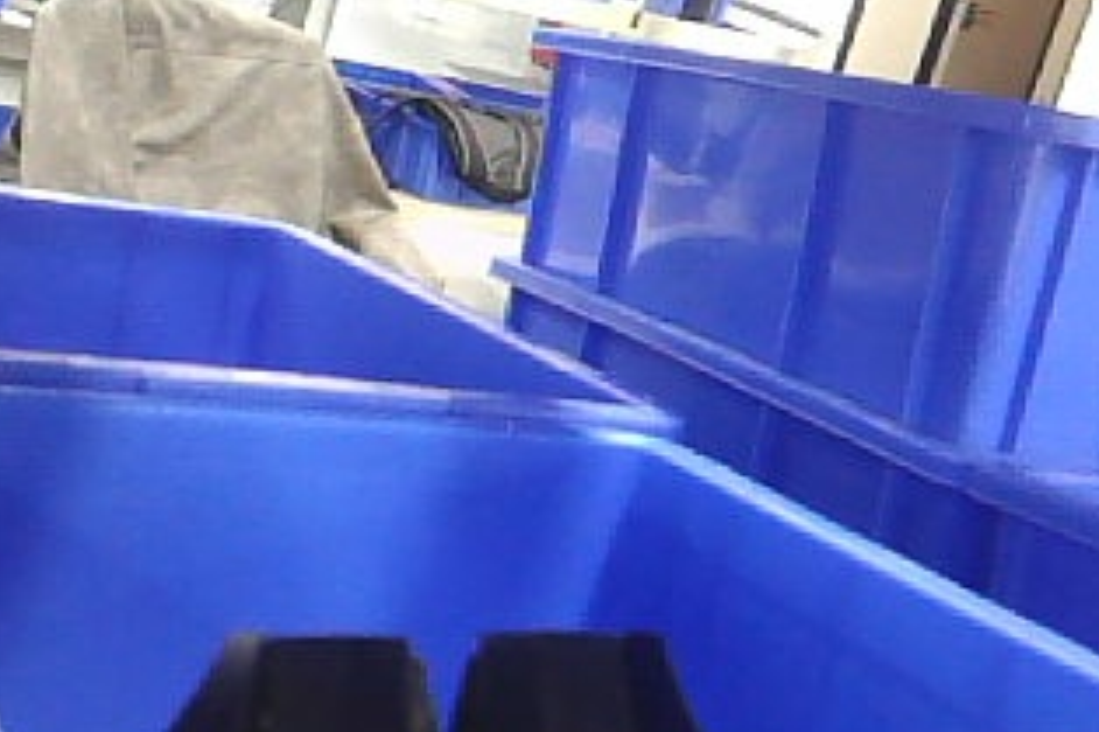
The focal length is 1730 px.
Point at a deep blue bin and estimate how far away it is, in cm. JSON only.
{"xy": [1058, 292], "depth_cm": 74.5}
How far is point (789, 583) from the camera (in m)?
0.554
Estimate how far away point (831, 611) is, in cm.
53.4
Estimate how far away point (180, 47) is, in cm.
217.3
